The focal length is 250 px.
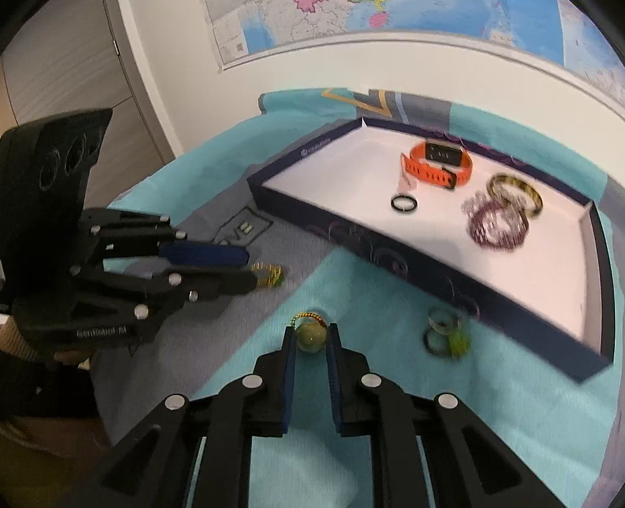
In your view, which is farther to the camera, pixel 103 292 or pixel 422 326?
pixel 422 326

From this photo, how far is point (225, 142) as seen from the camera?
399mm

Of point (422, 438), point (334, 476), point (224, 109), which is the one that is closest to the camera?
point (422, 438)

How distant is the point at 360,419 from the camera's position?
63mm

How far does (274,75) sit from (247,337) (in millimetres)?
572

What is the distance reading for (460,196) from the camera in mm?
191

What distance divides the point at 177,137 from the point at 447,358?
1.49 m

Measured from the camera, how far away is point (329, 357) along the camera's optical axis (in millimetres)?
96

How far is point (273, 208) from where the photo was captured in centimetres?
20.6

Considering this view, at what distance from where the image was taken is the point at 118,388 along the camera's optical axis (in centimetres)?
12.2

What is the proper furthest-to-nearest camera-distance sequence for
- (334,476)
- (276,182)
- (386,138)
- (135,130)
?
(135,130), (386,138), (276,182), (334,476)

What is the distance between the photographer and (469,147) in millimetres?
212

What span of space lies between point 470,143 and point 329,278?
0.698 feet

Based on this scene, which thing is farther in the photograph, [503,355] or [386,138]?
[386,138]

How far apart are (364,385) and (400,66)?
1.381ft

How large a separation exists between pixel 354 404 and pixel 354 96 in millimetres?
446

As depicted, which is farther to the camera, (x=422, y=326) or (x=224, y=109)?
(x=224, y=109)

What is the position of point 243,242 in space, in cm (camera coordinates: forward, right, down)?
(20.0, -5.6, -1.0)

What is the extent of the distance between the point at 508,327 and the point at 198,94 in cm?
103.5

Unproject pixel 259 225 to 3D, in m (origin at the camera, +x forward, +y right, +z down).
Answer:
(0.211, -0.046, -0.025)

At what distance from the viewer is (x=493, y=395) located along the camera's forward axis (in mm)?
88

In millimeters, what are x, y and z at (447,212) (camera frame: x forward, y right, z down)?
(181, 108, -35)

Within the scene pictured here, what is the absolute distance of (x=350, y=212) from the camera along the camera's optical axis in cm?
19.9
